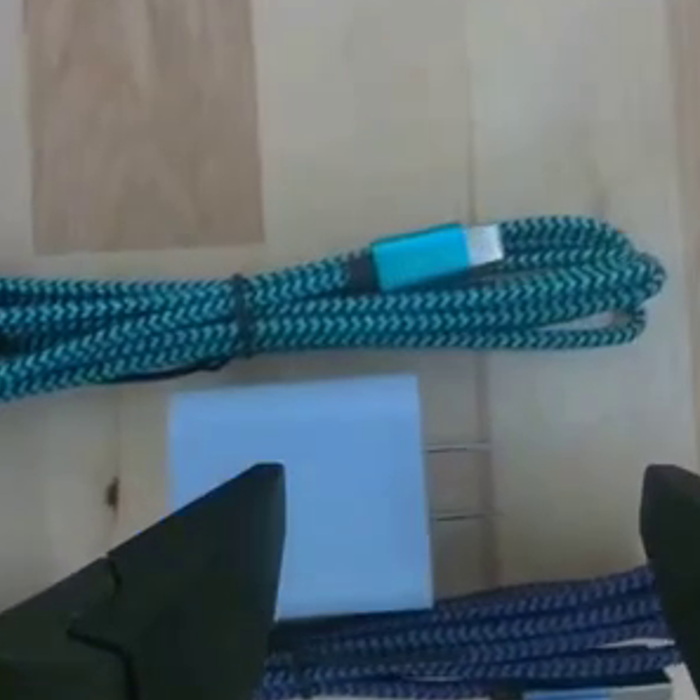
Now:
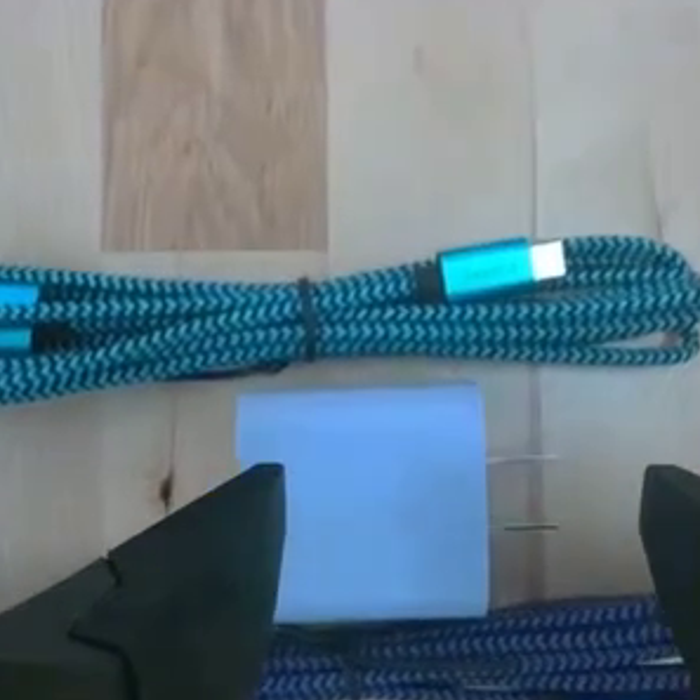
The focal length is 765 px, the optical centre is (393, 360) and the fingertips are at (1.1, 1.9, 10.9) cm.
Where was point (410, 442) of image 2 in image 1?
[343, 435]
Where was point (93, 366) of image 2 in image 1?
[23, 373]
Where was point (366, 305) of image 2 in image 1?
[300, 298]
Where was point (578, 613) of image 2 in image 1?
[526, 601]
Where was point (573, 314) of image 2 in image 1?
[511, 298]
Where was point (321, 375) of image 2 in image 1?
[256, 372]
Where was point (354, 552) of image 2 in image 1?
[293, 549]
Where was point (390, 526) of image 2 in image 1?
[334, 521]
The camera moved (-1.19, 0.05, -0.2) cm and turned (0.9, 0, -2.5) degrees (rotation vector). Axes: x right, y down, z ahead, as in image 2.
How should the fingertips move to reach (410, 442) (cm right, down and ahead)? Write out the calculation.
Same point in image 1: (343, 435)
Lens distortion: small
Without the rotation = (343, 435) rotated by (-0.9, 0, 2.5) degrees = (339, 445)
Shift in x = 339 - 410 = -71 px
Pixels from centre = 339 - 393 = -54 px
Depth = (focal length * move right - pixels from centre * move ahead) / shift = (765 * (-1.19) - (-54) * (-0.2)) / (-71) = (-910.35 - 10.8) / (-71) = -921.15 / (-71) = 13.0 cm
Right of the camera = (x - centre x) * depth / focal length = (410 - 393) * 13.0 / 765 = 0.3 cm
Down from the camera = (y - centre y) * depth / focal length = (442 - 360) * 13.0 / 765 = 1.4 cm
From the fingertips = (right, down, depth) - fingertips = (0.3, 1.4, 13.0) - (1.1, 1.9, 10.9) = (-0.8, -0.5, 2.1) cm
Between the fingers? no
